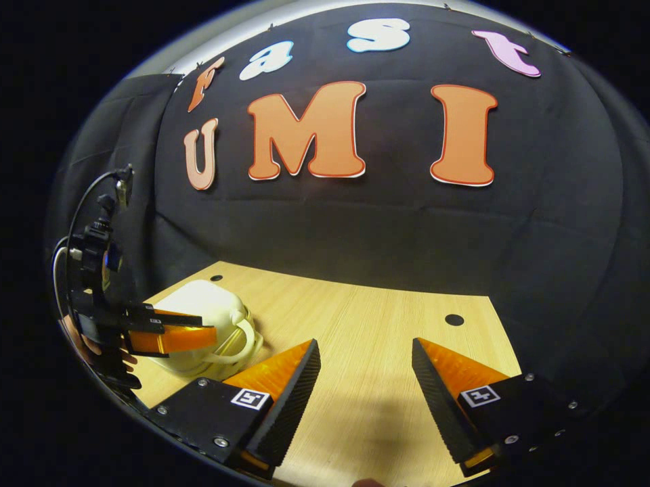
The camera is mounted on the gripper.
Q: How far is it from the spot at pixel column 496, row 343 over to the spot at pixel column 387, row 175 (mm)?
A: 544
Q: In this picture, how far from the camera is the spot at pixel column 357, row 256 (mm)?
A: 616
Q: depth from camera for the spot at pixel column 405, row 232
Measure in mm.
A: 526
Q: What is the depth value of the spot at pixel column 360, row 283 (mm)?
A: 658
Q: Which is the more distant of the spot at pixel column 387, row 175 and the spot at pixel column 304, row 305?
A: spot at pixel column 304, row 305
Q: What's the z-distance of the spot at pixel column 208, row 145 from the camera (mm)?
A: 641
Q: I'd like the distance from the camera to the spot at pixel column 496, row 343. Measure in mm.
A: 342
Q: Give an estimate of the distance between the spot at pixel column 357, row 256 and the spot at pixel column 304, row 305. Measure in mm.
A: 221
